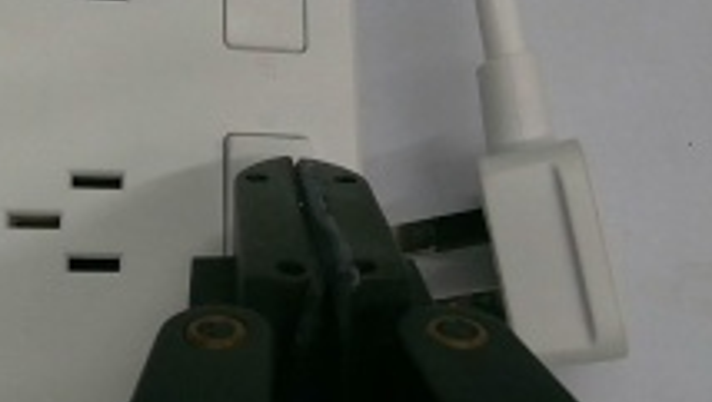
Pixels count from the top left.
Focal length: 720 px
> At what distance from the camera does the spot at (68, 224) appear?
The camera is 10.3cm from the spot at (68, 224).
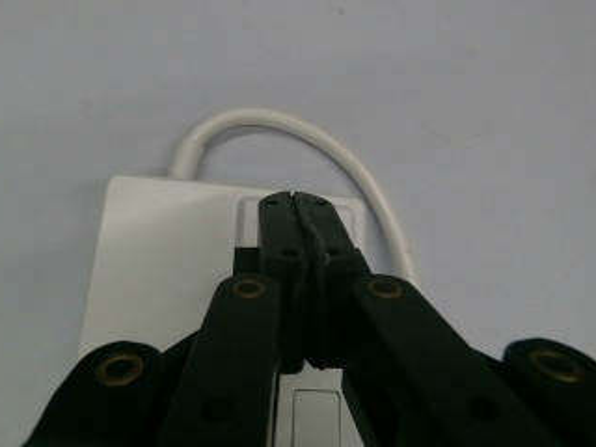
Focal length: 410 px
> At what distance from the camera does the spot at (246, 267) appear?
The camera is 8.9cm from the spot at (246, 267).
